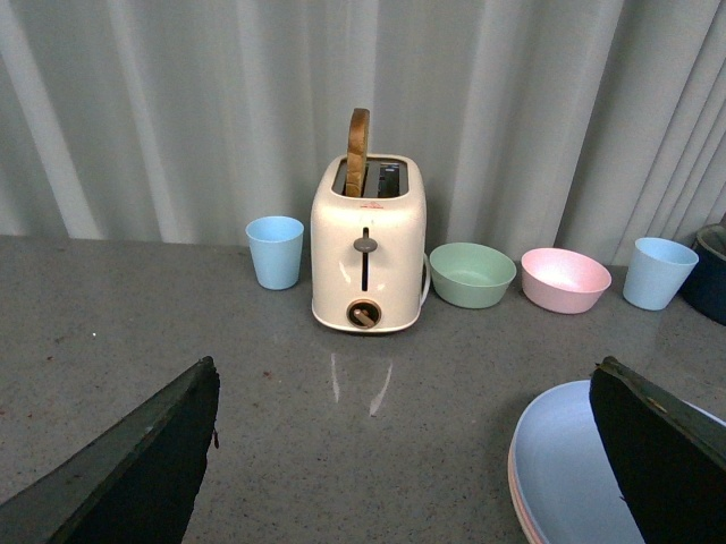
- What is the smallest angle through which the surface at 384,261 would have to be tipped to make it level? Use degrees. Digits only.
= 89
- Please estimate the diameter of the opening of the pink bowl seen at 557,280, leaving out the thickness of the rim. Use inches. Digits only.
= 4.6
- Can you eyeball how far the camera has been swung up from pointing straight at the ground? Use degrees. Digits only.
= 60
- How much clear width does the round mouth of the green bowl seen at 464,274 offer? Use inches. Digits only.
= 4.9
